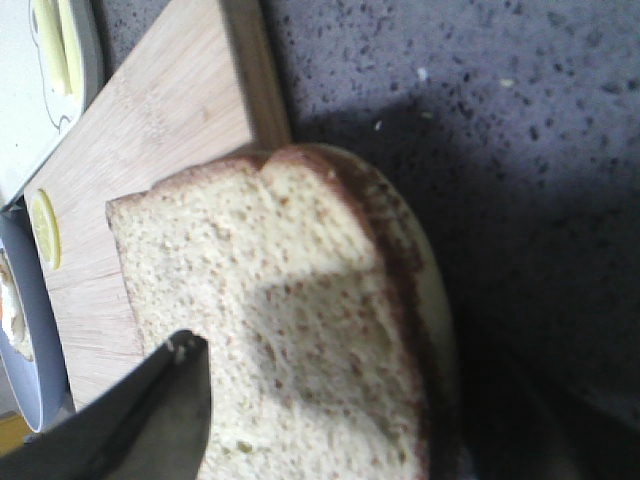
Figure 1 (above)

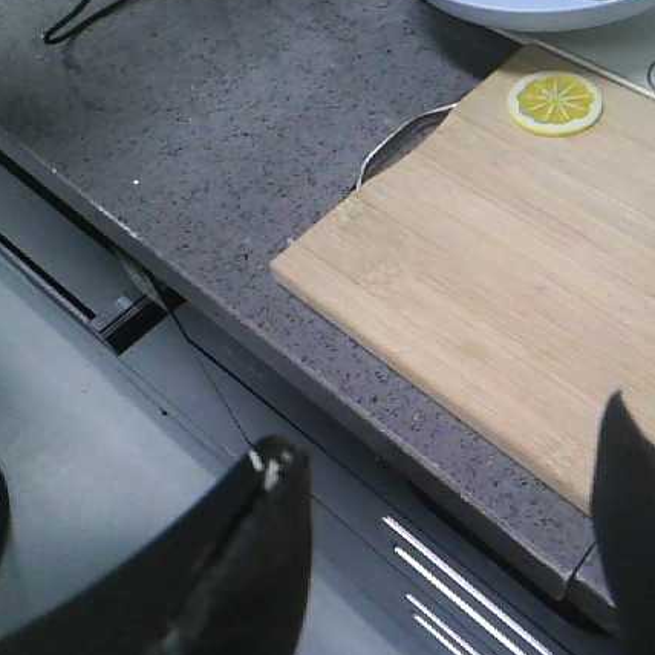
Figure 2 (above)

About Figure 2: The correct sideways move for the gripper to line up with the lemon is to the right.
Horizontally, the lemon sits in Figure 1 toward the left.
